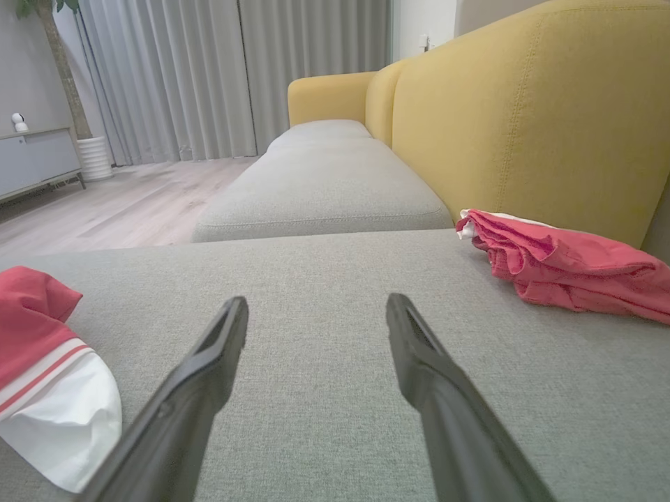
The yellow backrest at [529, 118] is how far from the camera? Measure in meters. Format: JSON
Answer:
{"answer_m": 0.568}
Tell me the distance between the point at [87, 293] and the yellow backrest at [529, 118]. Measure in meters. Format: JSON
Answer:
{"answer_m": 0.663}
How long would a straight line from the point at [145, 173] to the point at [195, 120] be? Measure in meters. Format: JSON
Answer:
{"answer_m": 0.832}
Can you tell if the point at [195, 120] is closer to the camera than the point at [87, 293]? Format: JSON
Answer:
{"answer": false}
